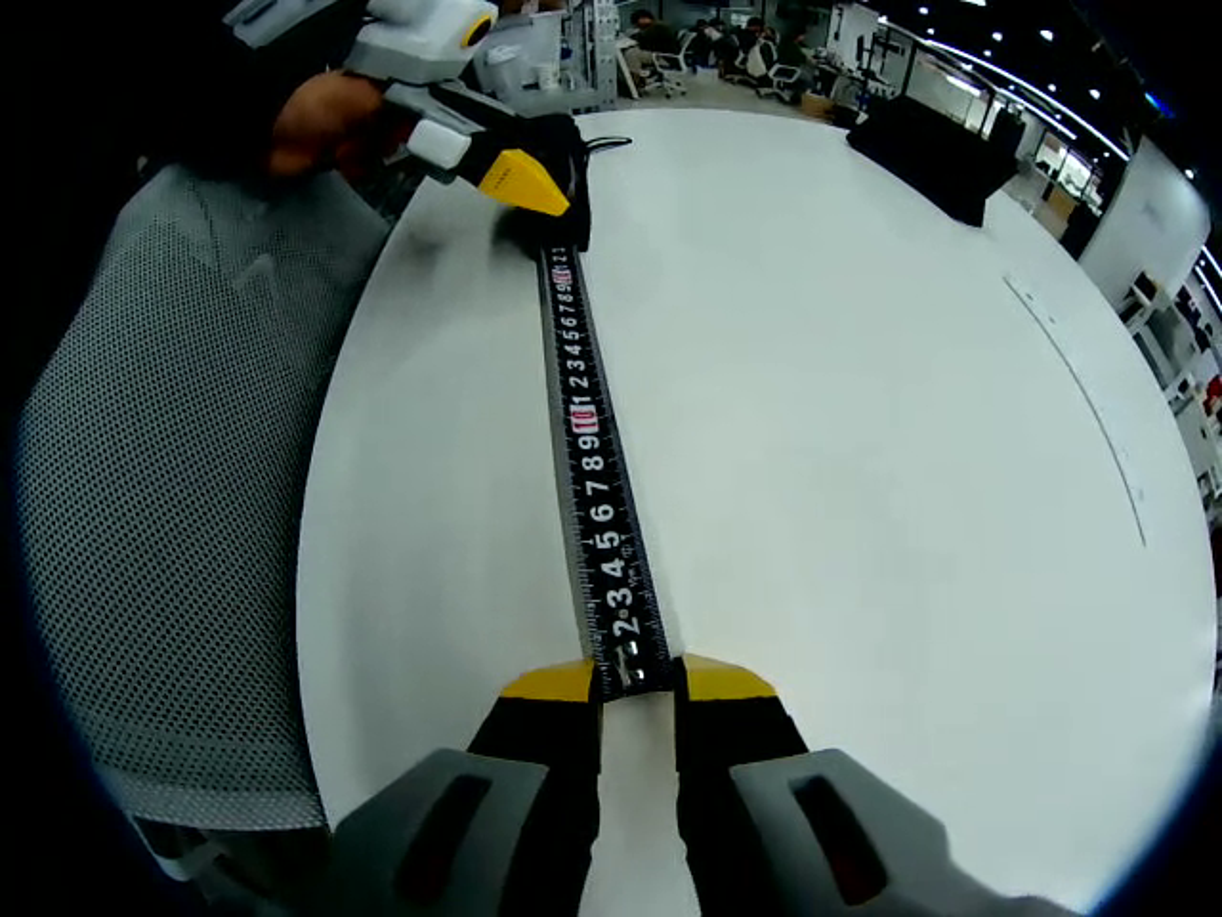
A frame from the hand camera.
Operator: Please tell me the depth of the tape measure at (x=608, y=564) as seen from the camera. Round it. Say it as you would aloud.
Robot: thirteen centimetres
